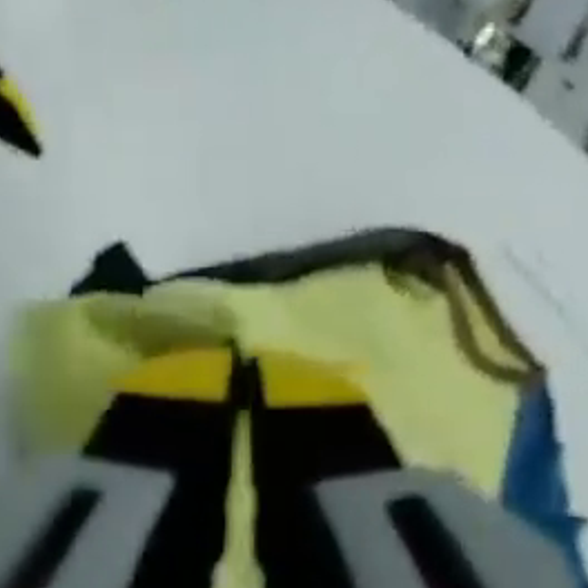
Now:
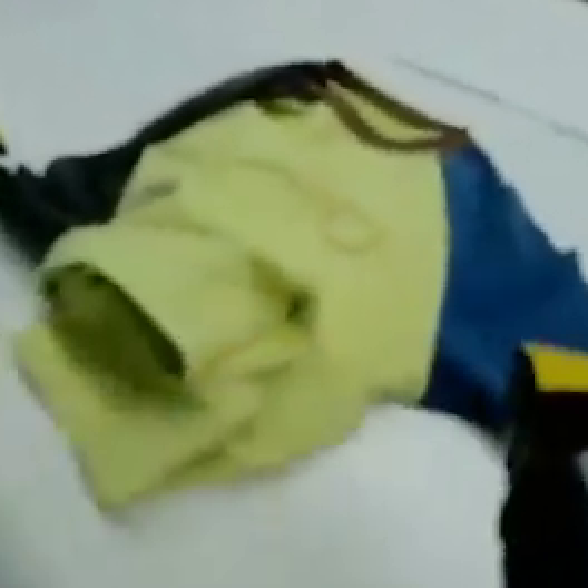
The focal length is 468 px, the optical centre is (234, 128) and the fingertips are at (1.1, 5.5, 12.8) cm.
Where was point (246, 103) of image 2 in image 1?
[375, 265]
